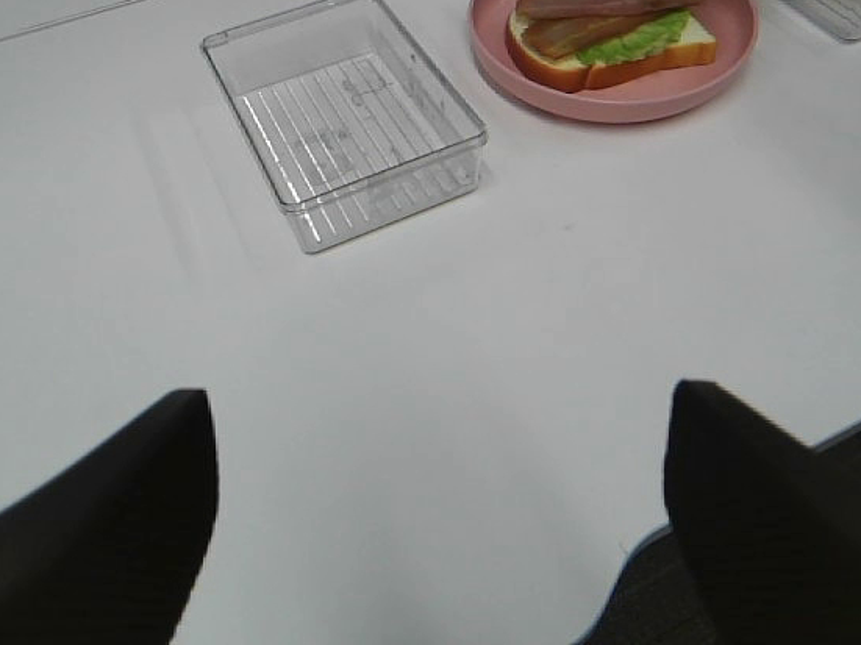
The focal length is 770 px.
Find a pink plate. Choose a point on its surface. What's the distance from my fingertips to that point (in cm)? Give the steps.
Where the fingertips would meet: pixel (437, 438), depth ~ 12.1 cm
Pink plate: pixel (671, 91), depth ~ 54.5 cm
Ahead = object depth - fingertip depth = 54.5 - 12.1 = 42.4 cm
Right of the fingertips ~ 16.4 cm
Down from the fingertips ~ -13.4 cm
Straight-line distance = sqrt(ahead**2 + right**2 + down**2) = sqrt(42.4**2 + 16.4**2 + (-13.4)**2) = 47.4 cm
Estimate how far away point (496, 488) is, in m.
0.370
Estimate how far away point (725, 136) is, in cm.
52.1
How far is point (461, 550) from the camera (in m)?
0.351
